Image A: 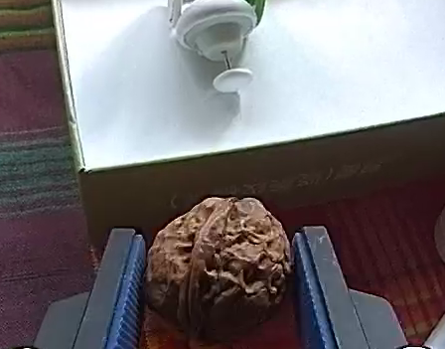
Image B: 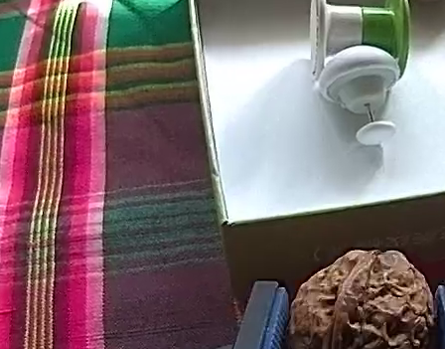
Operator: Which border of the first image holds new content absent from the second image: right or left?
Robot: right
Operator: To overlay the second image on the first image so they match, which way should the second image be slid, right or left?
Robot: left
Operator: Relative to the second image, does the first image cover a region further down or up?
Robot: down
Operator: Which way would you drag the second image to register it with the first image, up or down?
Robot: up
